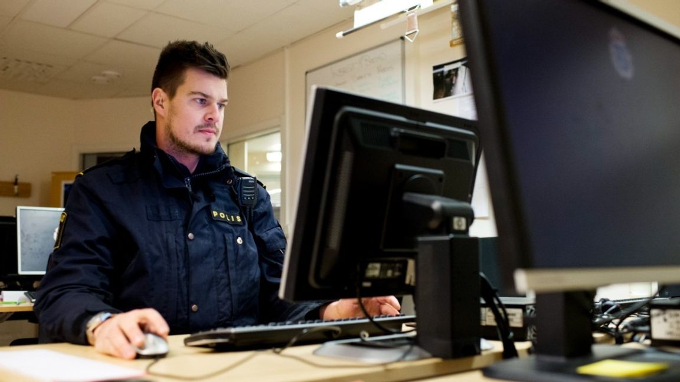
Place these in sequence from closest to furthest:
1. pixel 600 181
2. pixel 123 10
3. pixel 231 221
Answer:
pixel 600 181 < pixel 231 221 < pixel 123 10

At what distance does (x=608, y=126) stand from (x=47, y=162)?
21.7 feet

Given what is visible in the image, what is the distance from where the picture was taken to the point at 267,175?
544cm

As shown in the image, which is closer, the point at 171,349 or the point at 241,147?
the point at 171,349

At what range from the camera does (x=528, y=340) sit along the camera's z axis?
45.6 inches

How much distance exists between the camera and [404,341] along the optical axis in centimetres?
103

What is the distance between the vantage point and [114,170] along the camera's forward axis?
168 cm

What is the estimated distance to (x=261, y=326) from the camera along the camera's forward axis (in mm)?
1080

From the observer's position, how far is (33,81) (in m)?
5.93

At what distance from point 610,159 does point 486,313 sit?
47cm

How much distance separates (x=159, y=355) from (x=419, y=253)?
44cm

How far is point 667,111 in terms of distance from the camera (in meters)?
0.95

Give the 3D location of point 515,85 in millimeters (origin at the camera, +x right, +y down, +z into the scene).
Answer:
(203, -123, 709)

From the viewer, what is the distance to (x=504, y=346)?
3.31 feet

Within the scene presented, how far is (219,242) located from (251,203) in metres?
0.18

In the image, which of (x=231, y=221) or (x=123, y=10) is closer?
(x=231, y=221)

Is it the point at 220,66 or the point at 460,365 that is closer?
the point at 460,365

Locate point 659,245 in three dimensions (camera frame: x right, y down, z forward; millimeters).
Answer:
(454, 77, 868)

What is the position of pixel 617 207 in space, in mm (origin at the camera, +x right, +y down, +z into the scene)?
(361, 22, 794)

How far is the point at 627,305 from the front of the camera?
145cm

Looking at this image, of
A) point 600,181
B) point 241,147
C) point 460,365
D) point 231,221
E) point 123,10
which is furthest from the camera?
point 241,147

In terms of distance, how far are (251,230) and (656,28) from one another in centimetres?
125

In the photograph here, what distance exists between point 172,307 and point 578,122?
119cm
